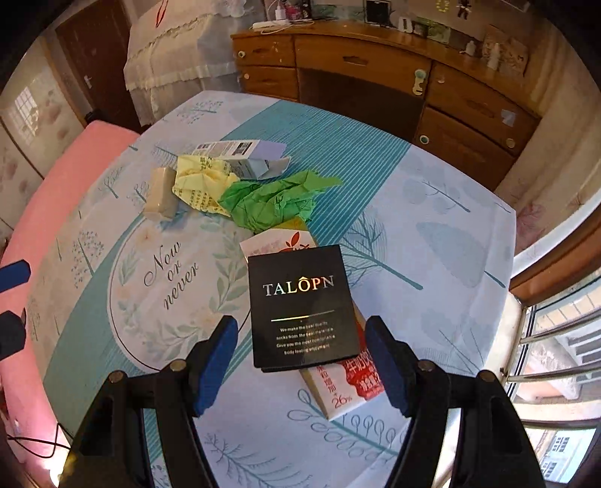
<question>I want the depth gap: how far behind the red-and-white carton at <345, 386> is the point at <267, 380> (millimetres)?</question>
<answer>Approximately 41 millimeters.</answer>
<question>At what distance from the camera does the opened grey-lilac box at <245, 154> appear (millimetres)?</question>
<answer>Somewhere near 209 millimeters.</answer>
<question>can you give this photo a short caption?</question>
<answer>A robot gripper reaches over a patterned tablecloth with small boxes and crumpled wrappers on it.</answer>
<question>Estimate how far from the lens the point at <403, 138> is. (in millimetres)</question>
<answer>The point at <403, 138> sits about 667 millimeters away.</answer>
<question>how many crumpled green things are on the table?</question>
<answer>There is one crumpled green thing on the table.</answer>
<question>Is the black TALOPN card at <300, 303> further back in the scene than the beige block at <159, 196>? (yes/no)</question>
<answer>No.</answer>
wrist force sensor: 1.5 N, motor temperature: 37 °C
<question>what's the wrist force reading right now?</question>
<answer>1.5 N</answer>
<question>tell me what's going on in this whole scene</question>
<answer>The camera looks down at a table with a white and teal leaf-patterned cloth, with a few packages and crumpled pieces lying on it. Behind it is a wooden desk with drawers, and there's something pink along the left side. Dark gripper fingers come in from the bottom of the view.</answer>
